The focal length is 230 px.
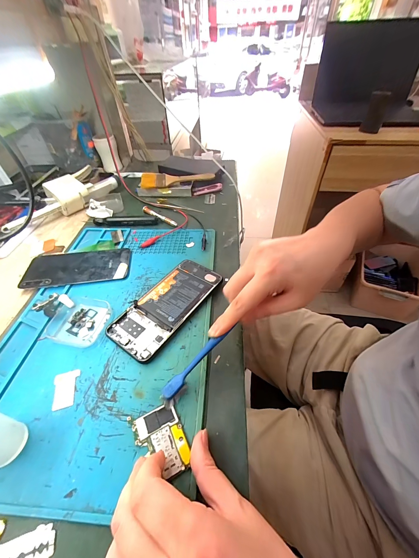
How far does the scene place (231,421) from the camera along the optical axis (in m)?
0.217

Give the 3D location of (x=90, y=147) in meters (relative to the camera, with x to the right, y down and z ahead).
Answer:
(-0.310, -0.342, 0.603)

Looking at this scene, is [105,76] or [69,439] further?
[105,76]

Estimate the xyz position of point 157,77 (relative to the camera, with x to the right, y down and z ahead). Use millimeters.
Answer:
(-234, -907, 1044)

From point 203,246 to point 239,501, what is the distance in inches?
12.11

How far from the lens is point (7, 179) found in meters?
0.499

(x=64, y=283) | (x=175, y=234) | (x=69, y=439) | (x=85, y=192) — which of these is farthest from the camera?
(x=85, y=192)

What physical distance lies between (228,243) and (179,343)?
0.659 feet

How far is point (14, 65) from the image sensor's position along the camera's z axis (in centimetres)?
35.3

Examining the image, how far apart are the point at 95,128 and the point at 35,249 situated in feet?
1.296

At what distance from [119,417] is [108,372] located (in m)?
0.050

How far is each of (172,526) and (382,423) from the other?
28.1 cm

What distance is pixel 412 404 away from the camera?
0.268 metres

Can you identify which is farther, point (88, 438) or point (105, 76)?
point (105, 76)

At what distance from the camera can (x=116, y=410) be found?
226 millimetres

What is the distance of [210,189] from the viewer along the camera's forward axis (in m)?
0.535

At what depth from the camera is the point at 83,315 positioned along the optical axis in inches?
11.91

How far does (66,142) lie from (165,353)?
588 millimetres

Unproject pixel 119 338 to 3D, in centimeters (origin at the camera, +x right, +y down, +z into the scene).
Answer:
(-10.7, 7.1, 27.5)

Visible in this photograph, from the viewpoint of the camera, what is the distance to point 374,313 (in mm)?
1172

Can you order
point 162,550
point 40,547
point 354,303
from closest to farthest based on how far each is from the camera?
point 162,550 → point 40,547 → point 354,303

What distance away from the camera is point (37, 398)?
0.773 ft

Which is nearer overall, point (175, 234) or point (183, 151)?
point (175, 234)
